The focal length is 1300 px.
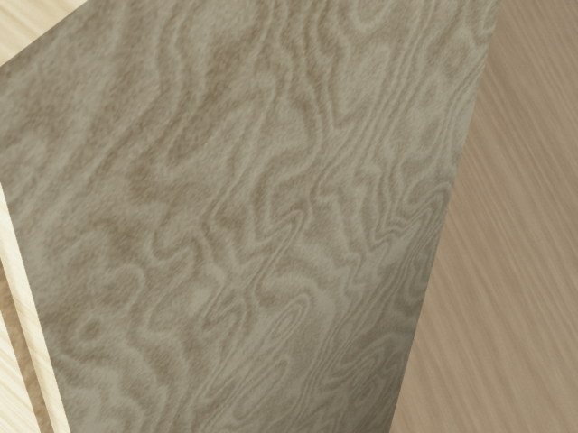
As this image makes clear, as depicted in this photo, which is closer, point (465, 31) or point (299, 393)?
point (465, 31)

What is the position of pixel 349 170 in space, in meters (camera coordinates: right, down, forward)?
(0.016, -0.012, 0.351)

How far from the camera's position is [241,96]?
269 mm

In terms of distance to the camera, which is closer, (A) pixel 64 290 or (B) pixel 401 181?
(A) pixel 64 290

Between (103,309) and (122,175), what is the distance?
0.04 metres

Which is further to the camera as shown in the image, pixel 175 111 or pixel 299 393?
pixel 299 393

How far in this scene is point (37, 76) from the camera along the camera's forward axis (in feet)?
0.67

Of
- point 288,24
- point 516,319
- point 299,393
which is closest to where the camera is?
point 288,24

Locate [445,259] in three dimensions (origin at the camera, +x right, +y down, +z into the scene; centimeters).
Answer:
(11.3, 3.1, 93.7)

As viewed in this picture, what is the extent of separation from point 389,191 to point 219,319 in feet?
0.25

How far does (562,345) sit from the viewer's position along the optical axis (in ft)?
2.97

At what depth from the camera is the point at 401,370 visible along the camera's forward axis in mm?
564

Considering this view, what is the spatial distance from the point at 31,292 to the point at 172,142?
0.04 m

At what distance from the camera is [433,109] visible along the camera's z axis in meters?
0.38

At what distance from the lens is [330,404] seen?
49.8 centimetres

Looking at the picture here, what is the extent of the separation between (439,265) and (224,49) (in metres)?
0.70

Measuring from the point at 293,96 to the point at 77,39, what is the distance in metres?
0.09

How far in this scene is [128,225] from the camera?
0.867 feet

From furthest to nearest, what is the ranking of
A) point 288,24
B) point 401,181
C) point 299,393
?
1. point 299,393
2. point 401,181
3. point 288,24

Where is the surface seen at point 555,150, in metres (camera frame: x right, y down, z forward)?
(0.203, -0.051, 0.992)

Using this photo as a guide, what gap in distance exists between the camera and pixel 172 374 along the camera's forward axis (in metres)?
0.34

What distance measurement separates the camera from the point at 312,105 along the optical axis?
302 millimetres

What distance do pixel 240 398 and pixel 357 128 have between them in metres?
0.11
